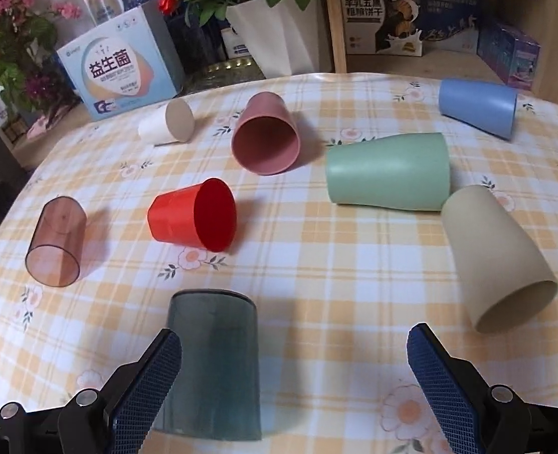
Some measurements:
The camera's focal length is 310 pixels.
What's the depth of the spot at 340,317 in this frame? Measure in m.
0.223 meters
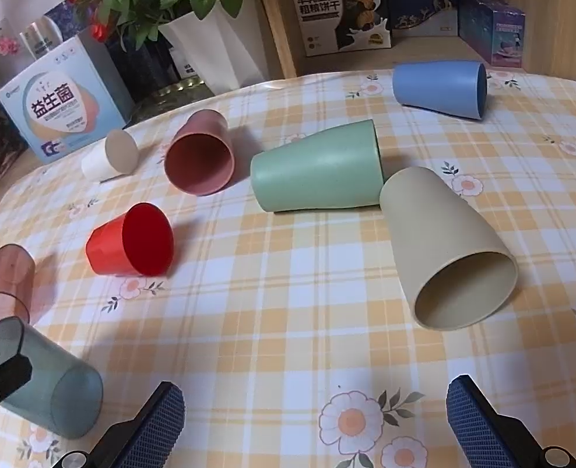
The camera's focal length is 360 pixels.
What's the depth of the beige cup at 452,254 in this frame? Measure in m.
0.174 meters
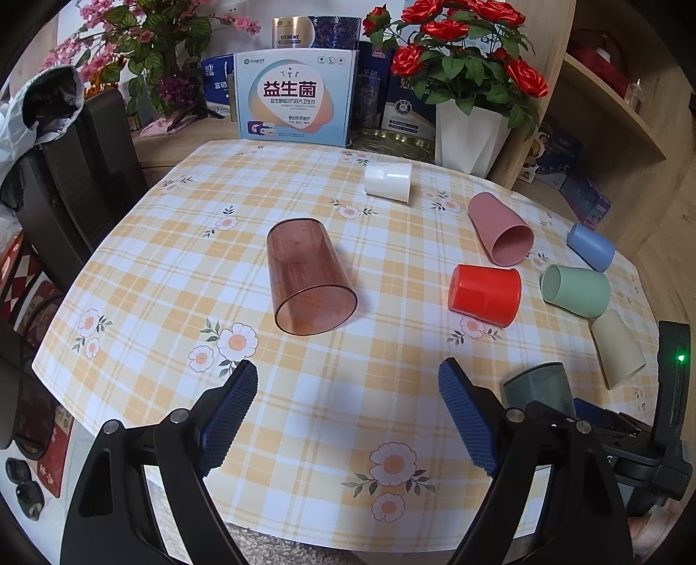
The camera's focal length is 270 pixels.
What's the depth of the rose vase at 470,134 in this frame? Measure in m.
0.401 meters
